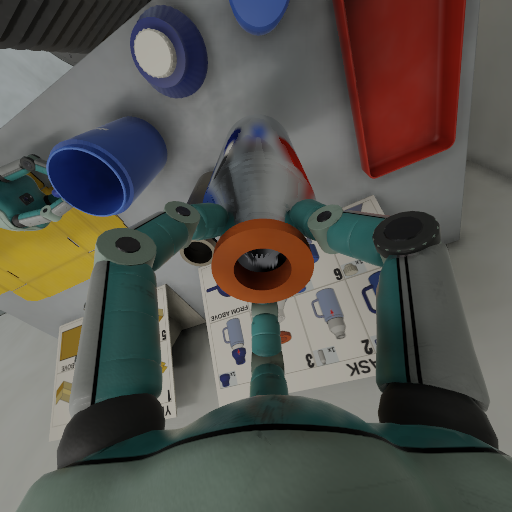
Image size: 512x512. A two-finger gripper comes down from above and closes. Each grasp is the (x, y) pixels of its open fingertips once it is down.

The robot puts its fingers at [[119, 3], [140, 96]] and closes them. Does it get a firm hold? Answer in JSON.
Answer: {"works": false, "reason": "slips"}

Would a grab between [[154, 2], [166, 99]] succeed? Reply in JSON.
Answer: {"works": true}

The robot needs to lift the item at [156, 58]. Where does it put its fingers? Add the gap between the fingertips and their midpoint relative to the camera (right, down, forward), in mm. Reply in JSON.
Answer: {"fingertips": [[156, 3], [168, 99]], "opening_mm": 86, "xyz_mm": [-112, -242, 278]}

